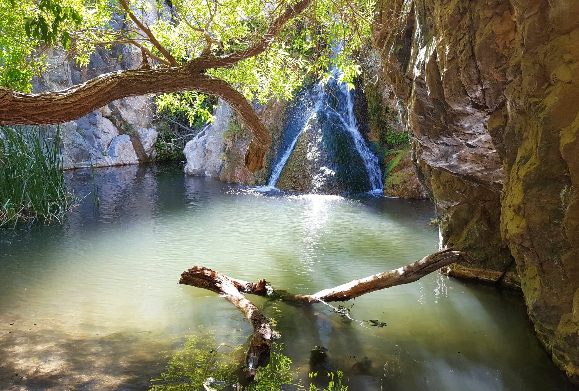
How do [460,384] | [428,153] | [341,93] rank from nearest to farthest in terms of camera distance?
[460,384]
[428,153]
[341,93]

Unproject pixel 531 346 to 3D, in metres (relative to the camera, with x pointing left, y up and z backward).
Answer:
(-2.04, -1.27, -3.40)

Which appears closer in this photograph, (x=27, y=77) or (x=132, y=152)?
(x=27, y=77)

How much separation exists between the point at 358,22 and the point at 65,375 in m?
5.43

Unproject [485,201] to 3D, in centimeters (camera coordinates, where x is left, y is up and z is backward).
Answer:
(-226, -6, -464)

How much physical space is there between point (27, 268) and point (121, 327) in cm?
235

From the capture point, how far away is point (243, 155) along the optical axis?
42.3 ft

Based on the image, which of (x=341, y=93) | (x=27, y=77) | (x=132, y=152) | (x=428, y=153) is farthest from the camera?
(x=132, y=152)

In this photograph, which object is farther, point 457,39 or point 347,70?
point 347,70

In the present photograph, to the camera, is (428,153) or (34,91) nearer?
(428,153)

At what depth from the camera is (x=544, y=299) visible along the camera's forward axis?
276cm

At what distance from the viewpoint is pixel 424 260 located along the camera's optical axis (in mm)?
3703

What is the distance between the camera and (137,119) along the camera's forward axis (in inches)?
683

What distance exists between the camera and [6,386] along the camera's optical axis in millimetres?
2676

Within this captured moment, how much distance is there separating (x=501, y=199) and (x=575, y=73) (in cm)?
120

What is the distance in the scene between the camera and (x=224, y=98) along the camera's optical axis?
15.2ft

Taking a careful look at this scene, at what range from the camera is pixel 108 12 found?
628cm

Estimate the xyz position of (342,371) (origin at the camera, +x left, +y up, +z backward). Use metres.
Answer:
(-0.39, -1.30, -2.97)

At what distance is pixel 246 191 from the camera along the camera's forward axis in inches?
443

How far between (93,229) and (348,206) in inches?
208

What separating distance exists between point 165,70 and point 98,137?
13.7m

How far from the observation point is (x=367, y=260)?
5.59 m

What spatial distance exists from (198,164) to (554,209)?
504 inches
